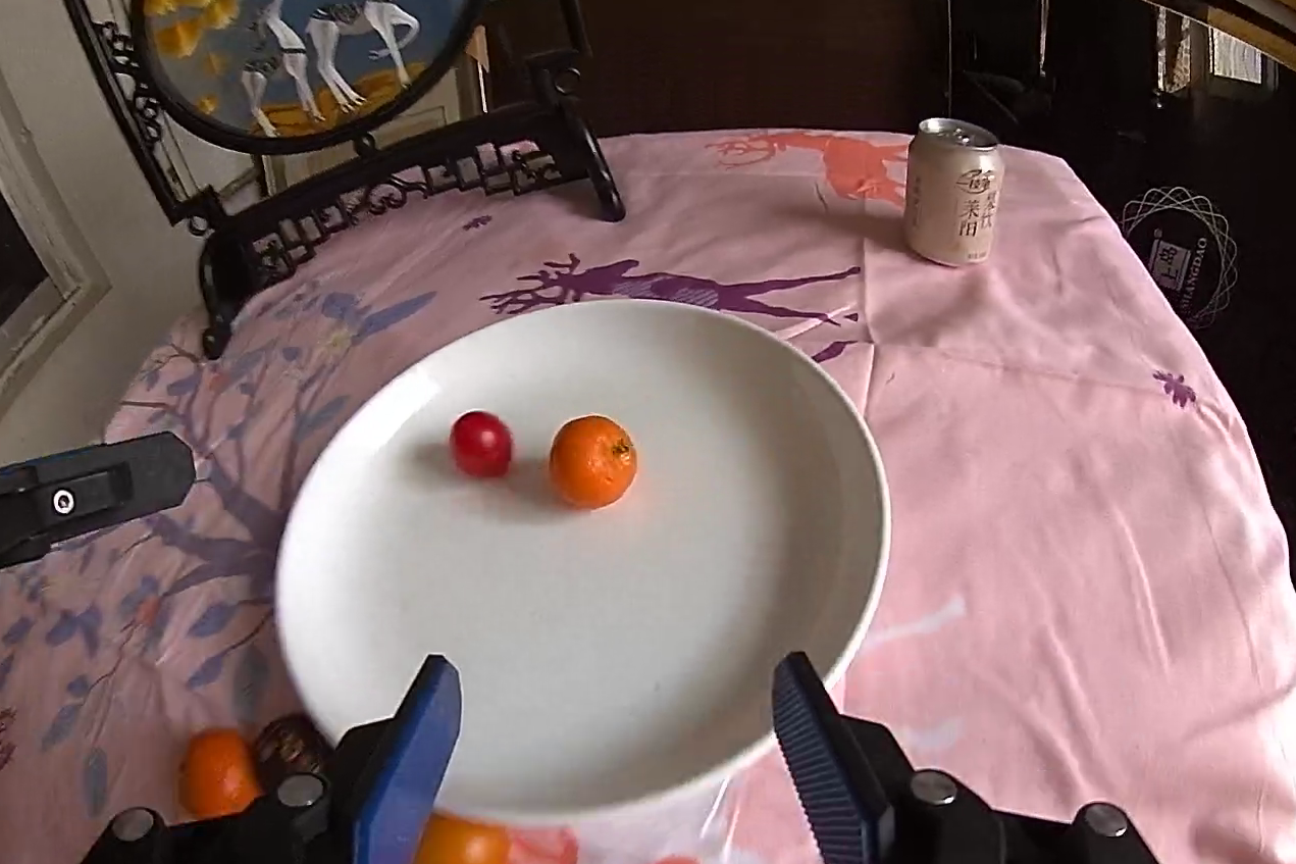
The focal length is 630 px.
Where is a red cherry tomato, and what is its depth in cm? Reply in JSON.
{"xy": [478, 442], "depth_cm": 27.5}
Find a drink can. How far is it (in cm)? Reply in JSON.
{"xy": [954, 160], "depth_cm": 29.6}
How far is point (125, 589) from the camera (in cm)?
31.0
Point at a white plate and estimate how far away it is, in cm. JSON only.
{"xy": [615, 644], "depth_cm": 23.2}
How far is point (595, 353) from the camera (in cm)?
31.9
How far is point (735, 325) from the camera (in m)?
0.291
